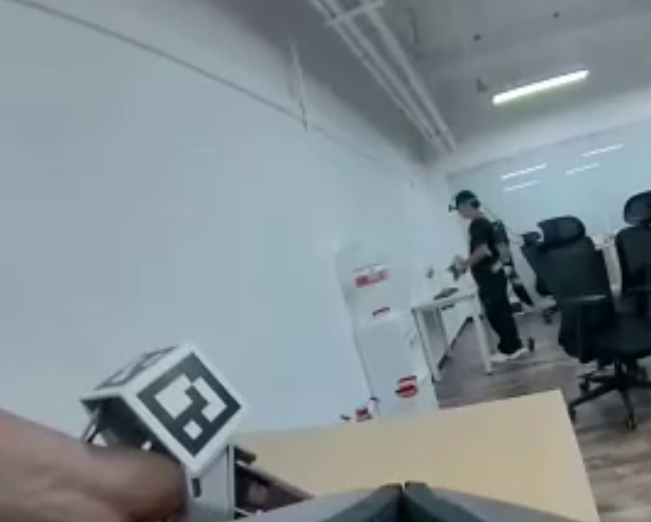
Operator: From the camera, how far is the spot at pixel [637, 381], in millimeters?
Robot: ~1445 millimeters
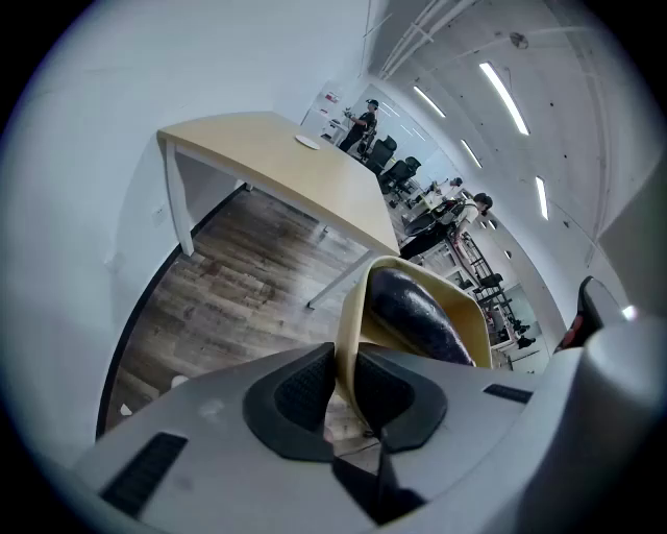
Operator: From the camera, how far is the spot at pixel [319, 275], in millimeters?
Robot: ~1241 millimeters
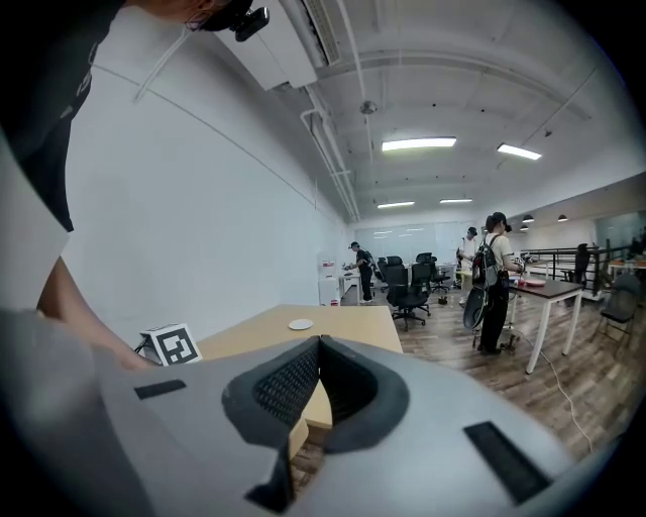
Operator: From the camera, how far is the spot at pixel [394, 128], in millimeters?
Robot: ~2122 millimeters
